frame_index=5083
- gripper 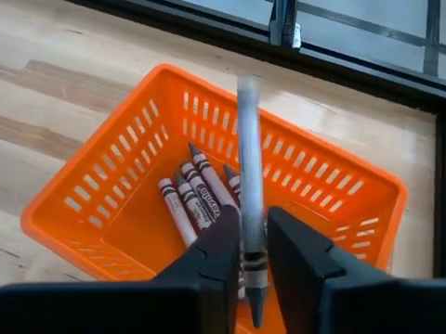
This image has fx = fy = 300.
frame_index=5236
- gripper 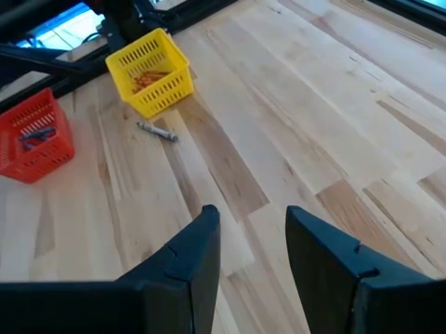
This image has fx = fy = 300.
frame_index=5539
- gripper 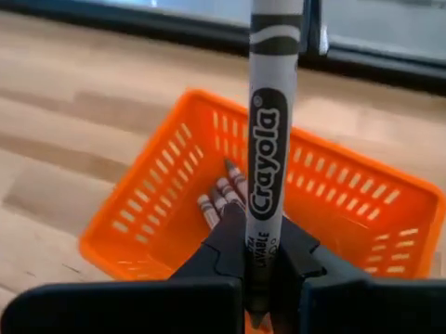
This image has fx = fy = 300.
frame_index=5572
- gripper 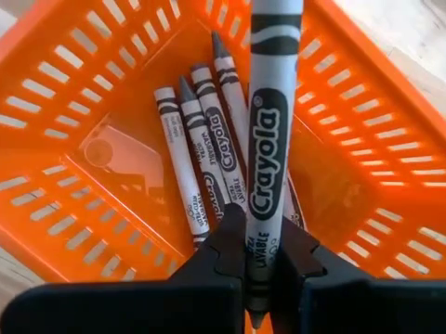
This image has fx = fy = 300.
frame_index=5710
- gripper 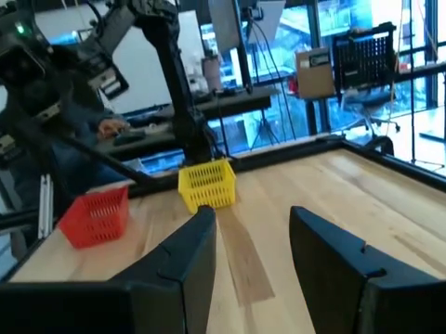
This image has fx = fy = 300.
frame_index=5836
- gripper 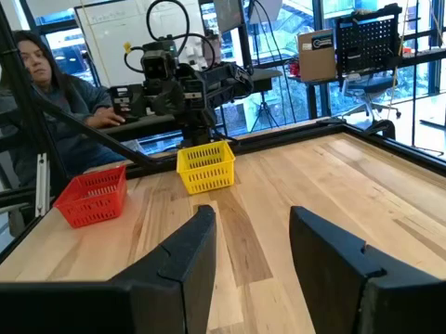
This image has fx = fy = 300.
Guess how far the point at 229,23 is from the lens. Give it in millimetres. 1292 millimetres
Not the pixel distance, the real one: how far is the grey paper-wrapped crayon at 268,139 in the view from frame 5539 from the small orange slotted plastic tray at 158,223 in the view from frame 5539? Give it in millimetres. 158 millimetres
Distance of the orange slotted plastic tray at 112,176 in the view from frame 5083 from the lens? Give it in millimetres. 175 millimetres
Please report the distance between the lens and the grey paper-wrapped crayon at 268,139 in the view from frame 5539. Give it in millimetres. 60 millimetres
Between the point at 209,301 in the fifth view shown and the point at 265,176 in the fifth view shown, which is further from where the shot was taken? the point at 265,176 in the fifth view shown
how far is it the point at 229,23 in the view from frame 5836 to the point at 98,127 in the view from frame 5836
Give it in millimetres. 700 millimetres
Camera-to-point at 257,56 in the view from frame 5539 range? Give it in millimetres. 54 millimetres
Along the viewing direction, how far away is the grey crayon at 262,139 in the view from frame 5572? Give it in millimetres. 60 millimetres
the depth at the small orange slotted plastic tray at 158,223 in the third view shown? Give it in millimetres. 203 millimetres
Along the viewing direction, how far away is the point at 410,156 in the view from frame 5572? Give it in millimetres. 110 millimetres
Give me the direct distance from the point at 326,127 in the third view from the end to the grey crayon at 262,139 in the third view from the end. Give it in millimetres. 87 millimetres
